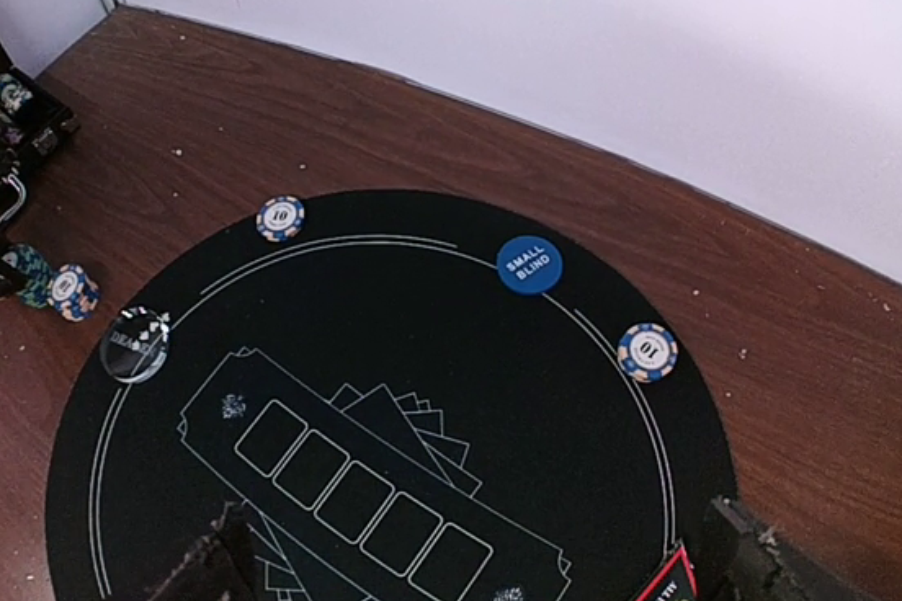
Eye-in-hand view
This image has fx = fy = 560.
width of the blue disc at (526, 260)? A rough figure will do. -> approx. 48 mm
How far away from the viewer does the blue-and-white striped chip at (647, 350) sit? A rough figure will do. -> approx. 354 mm
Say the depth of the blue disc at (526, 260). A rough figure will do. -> approx. 407 mm
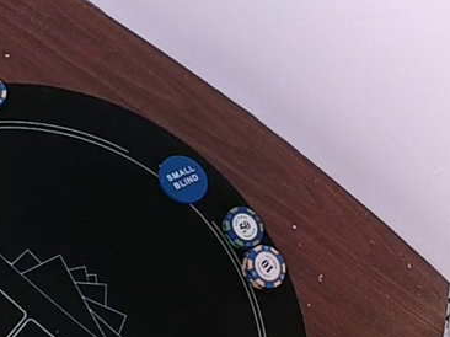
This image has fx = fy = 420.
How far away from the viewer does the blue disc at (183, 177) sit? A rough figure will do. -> approx. 387 mm
